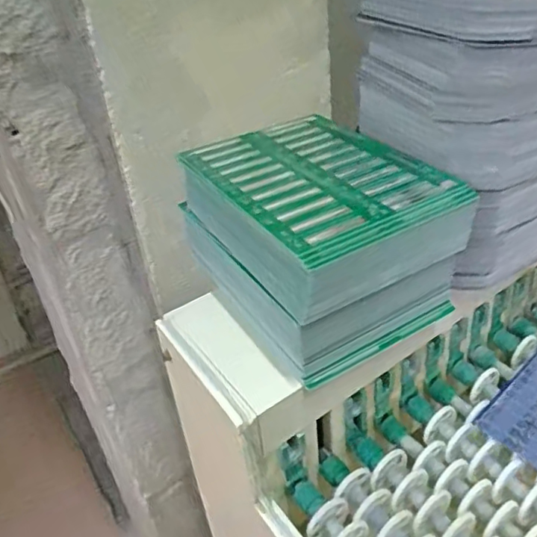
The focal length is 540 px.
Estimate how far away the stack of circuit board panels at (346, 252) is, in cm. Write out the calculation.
Endpoints: (180, 207), (477, 207)
Real size: about 27.1 cm
Size in pixels = 477 - 180 = 297 px
Distance = focal length * real size / size in pixels = 540 * 27.1 / 297 = 49.3 cm
